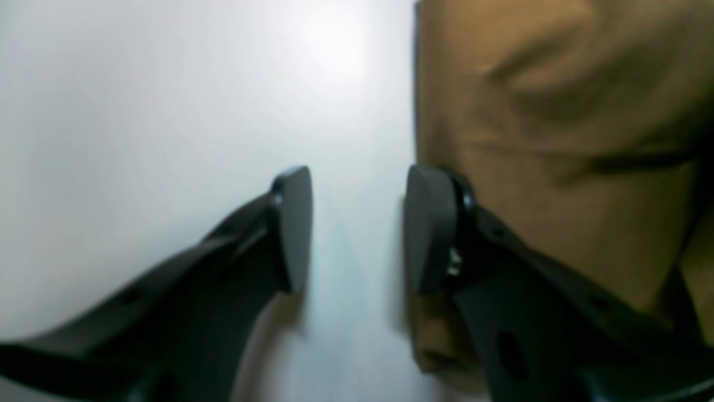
Query: What distance separates the surface at (160, 292) from the camera? No need to be exact. Reply in plain English.
Result: 56 millimeters.
Query: Tell me the distance between the surface at (58, 157) and the surface at (300, 47). No need to be exact. Reply in plain English.
Result: Roughly 108 millimeters in a straight line.
Query: How far is the surface at (469, 66) from where the picture was taken? No need to be exact. Reply in plain English.
Result: Roughly 127 millimeters from the viewpoint.
Query: Is the surface at (651, 176) at less than 70 millimeters from the camera? (Y/N)
Result: N.
Query: Work out how far the surface at (651, 176) is from the surface at (469, 66). No need to be exact. Reply in plain English.
Result: Roughly 102 millimeters in a straight line.
